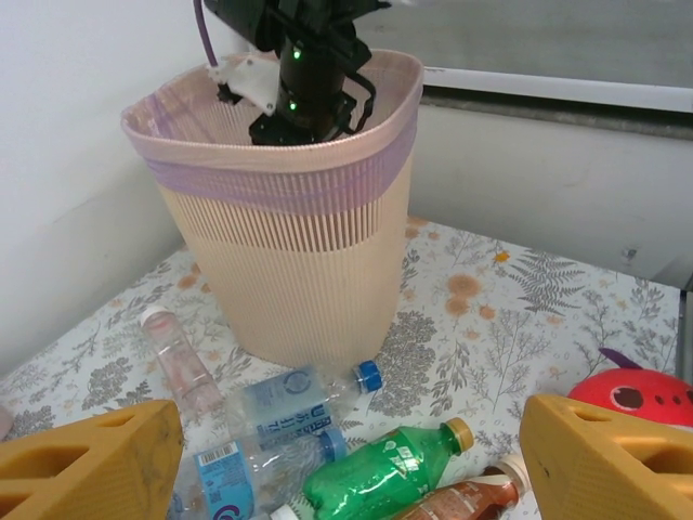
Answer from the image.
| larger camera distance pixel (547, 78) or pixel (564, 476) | Pixel (547, 78) |
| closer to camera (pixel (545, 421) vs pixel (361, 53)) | Pixel (545, 421) |
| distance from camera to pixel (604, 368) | 47.8 cm |
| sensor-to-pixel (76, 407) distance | 50.0 cm |
